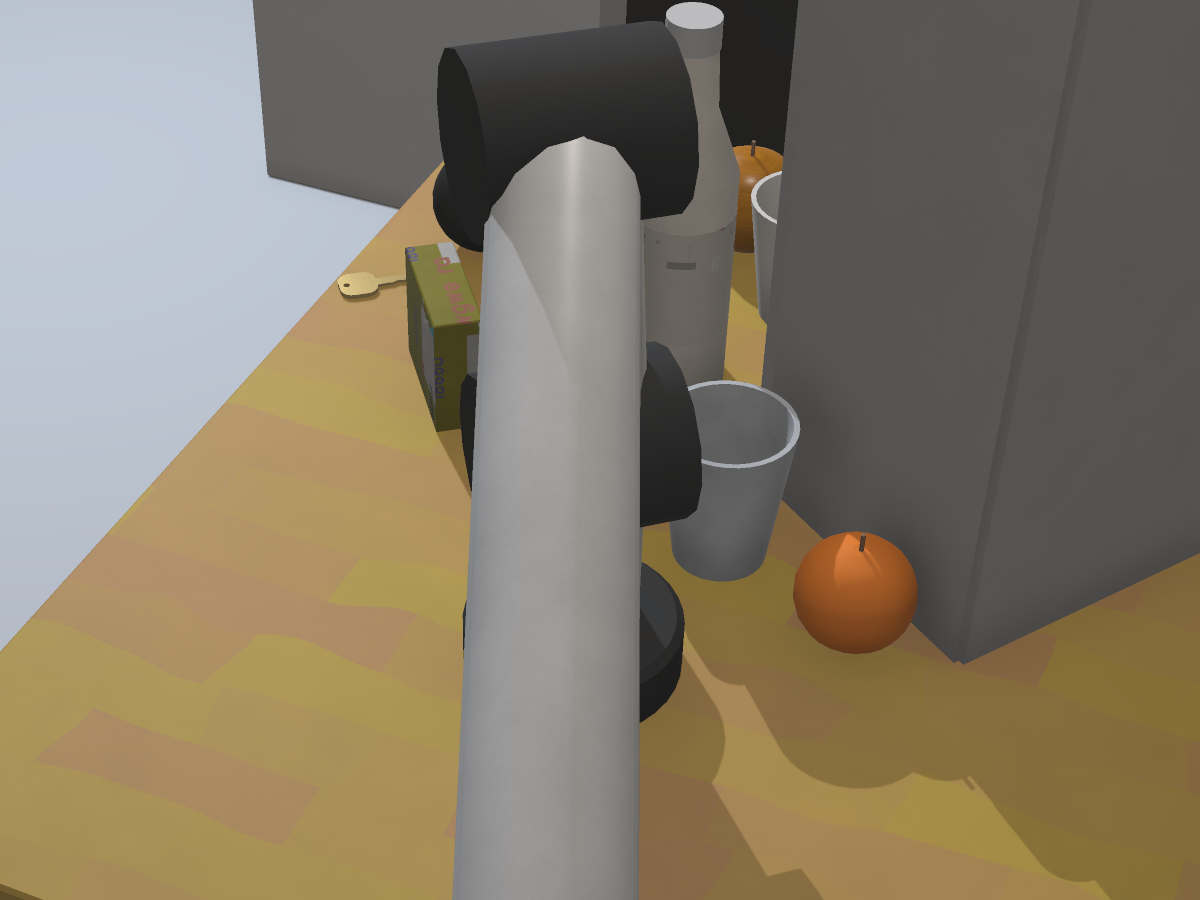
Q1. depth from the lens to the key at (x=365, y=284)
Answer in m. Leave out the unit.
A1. 1.278

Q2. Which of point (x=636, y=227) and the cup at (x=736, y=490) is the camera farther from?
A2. cup at (x=736, y=490)

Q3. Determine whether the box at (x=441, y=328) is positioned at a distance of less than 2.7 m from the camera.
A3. Yes

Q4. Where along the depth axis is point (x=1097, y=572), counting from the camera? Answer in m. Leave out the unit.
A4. 1.062

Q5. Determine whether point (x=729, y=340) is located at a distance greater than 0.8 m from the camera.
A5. Yes

